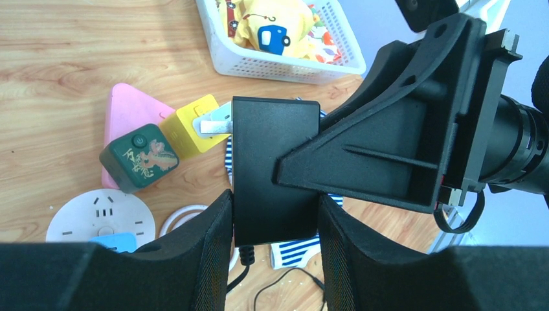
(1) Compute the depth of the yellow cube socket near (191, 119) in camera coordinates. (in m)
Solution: Close to 0.335 meters.
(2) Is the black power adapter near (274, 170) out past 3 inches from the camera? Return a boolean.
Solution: True
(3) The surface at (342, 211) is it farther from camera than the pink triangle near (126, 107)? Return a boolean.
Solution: False
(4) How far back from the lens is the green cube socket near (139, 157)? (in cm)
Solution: Its depth is about 28.9 centimeters.
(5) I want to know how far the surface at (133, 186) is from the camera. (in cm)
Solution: About 28.5 centimeters from the camera.
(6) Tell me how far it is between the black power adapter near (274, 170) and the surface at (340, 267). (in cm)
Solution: Roughly 5.9 centimeters in a straight line.
